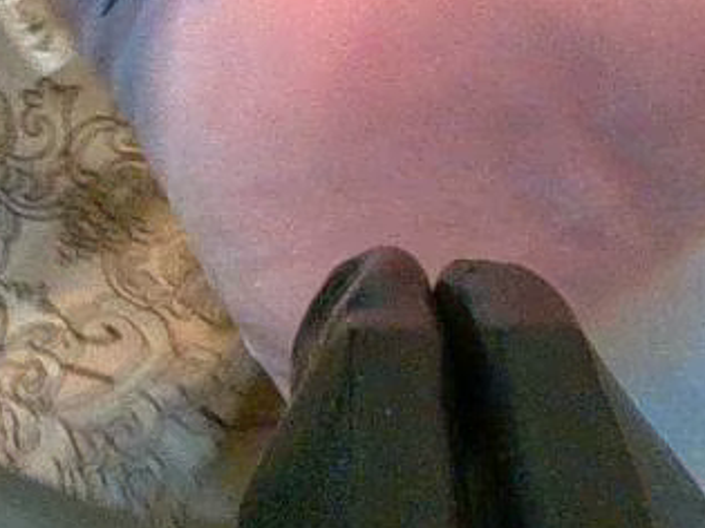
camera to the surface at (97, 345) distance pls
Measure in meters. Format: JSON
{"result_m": 0.404}
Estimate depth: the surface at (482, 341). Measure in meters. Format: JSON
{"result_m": 0.074}
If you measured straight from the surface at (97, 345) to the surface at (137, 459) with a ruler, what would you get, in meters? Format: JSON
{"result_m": 0.053}
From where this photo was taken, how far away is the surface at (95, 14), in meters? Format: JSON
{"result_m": 0.250}
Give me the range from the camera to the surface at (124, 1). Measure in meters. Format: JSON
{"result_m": 0.240}
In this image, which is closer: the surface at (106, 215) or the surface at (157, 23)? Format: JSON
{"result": "surface at (157, 23)"}
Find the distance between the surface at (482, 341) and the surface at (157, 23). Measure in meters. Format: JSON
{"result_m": 0.182}
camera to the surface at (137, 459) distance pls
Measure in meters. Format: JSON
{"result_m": 0.390}
